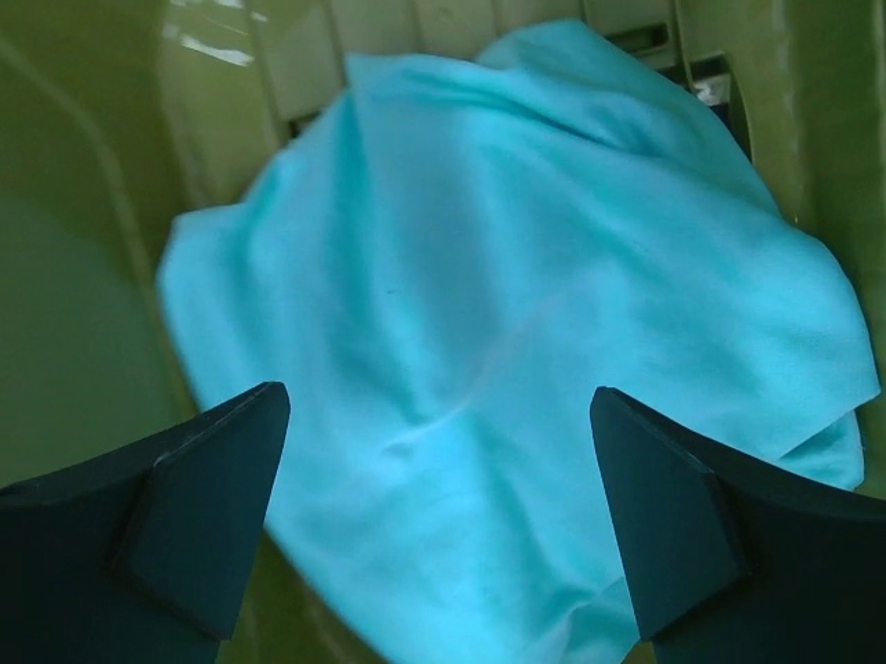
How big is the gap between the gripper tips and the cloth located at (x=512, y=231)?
I'd put it at 79 millimetres.
